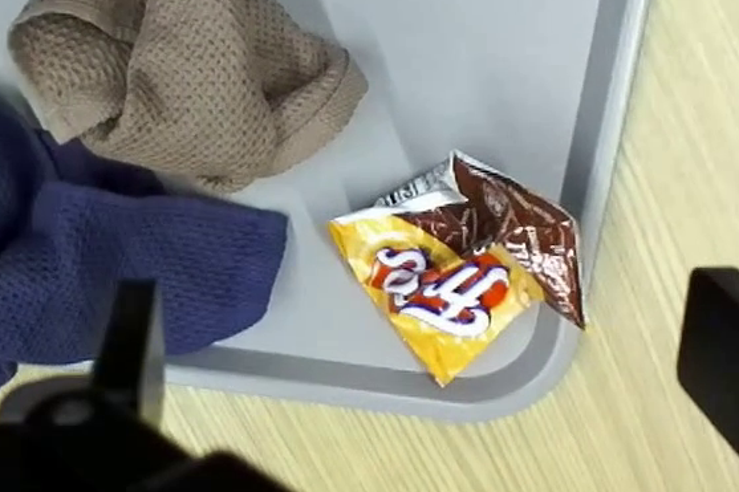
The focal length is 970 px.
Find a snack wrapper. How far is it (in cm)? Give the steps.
Pixel: (459, 251)
Edges: (385, 313), (566, 213)
Size in pixels = √((566 − 385)² + (313 − 213)²) = 207 px
Real size ≈ 10.9 cm
Depth = focal length × real size / size in pixels = 970 × 10.9 / 207 = 51.1 cm
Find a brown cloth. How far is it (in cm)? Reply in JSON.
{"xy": [175, 72], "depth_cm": 43.5}
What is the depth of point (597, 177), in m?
0.49
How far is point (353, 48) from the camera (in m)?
0.50
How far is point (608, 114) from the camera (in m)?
0.48
